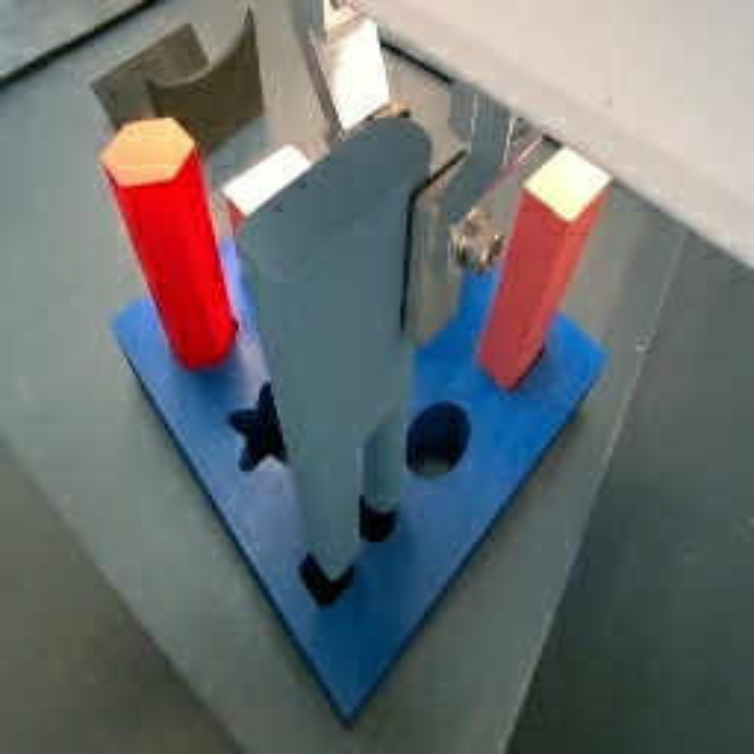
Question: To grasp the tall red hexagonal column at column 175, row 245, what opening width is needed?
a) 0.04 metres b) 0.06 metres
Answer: a

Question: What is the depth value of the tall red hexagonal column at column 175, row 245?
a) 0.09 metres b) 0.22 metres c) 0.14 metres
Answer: b

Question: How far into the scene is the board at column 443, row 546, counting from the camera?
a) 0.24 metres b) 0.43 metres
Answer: a

